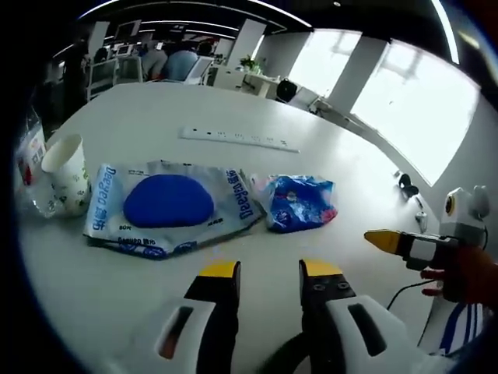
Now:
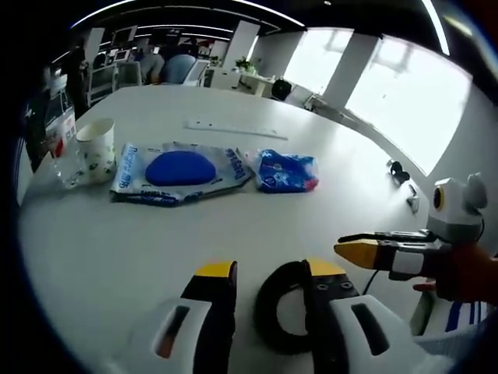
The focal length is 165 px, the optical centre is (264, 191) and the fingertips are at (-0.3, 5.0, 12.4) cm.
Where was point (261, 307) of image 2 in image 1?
out of view
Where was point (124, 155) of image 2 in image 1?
[99, 180]
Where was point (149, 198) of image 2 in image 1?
[128, 247]
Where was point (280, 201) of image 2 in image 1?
[295, 244]
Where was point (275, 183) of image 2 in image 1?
[289, 220]
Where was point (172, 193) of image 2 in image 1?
[158, 241]
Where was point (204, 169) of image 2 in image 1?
[199, 202]
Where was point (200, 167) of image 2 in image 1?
[194, 200]
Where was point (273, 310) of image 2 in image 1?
out of view
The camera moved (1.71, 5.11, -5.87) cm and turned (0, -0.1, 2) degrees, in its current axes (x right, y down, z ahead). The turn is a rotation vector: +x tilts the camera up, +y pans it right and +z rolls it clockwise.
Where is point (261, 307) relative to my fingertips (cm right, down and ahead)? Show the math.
Match in image 1: out of view, so can't triangulate
Depth ≈ 13.2 cm
Right of the camera ≈ -0.3 cm
Down from the camera ≈ 11.2 cm
Offset = (right, down, depth) - fingertips = (-0.3, 11.2, 13.2) - (-0.3, 5.0, 12.4) = (0.0, 6.2, 0.8) cm
Would the fingertips close on that exact spot? no
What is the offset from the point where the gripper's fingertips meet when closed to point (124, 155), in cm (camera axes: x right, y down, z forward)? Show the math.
Match in image 1: (99, 180)
Lens distortion: too large to triangulate
Depth ≈ 18.0 cm
Right of the camera ≈ -21.4 cm
Down from the camera ≈ -5.6 cm
Offset = (right, down, depth) - fingertips = (-21.4, -5.6, 18.0) - (-0.3, 5.0, 12.4) = (-21.1, -10.6, 5.6) cm
Would the fingertips close on that exact spot? no
